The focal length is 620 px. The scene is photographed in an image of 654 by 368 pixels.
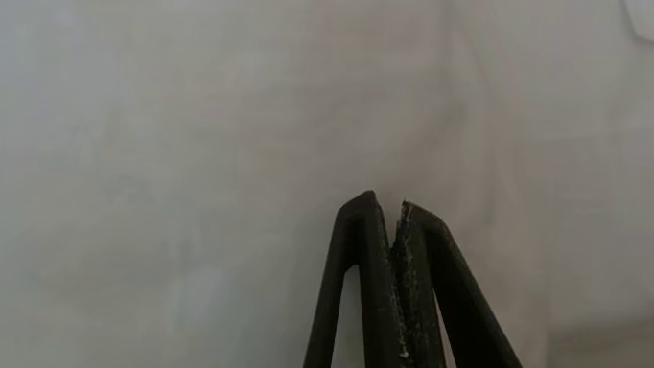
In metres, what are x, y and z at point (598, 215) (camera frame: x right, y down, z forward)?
(0.087, 0.010, 0.194)

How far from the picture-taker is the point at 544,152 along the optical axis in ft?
0.651

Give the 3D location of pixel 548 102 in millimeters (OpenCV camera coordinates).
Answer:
(72, -26, 201)

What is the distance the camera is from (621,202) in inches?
7.61

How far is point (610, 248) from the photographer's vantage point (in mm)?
193

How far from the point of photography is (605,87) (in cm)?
20.0

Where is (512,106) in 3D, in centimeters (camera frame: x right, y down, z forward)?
(6.0, -2.5, 20.1)

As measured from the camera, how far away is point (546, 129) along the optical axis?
0.199 m

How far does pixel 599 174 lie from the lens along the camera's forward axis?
195 mm

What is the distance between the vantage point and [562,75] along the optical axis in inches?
7.97

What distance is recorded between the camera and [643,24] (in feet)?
0.663

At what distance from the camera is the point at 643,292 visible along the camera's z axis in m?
0.191
